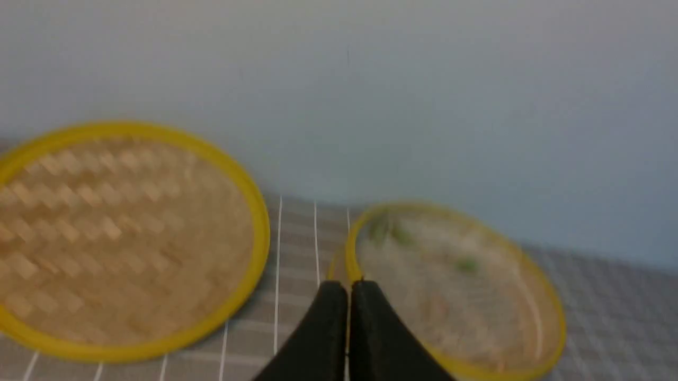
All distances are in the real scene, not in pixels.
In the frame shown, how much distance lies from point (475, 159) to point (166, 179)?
381 millimetres

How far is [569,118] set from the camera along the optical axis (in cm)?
59.9

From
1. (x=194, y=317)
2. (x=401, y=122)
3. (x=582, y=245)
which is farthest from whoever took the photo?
(x=582, y=245)

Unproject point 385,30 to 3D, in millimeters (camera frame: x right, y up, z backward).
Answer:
(47, 177, -509)

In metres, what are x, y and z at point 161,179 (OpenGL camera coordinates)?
(-0.193, 0.018, -0.513)

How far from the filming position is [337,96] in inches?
21.76

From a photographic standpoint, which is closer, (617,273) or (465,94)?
(465,94)

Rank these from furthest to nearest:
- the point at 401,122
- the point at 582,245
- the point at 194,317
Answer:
1. the point at 582,245
2. the point at 401,122
3. the point at 194,317

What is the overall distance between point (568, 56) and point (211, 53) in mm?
398

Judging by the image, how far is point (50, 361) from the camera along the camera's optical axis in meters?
0.380

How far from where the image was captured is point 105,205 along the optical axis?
477 millimetres

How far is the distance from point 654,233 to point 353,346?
80.8 cm

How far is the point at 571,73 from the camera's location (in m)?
0.561

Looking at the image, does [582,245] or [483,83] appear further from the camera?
[582,245]

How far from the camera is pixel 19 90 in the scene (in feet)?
1.682

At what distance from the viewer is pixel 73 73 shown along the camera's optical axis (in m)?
0.508

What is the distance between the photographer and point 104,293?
0.431 meters

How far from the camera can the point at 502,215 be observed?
69.5 centimetres

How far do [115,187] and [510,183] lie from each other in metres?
0.493

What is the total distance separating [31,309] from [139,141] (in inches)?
7.89

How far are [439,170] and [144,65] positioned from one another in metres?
0.376

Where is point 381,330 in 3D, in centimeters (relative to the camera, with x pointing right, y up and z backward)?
(0.8, -2.5, -8.9)

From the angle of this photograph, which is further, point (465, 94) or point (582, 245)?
point (582, 245)
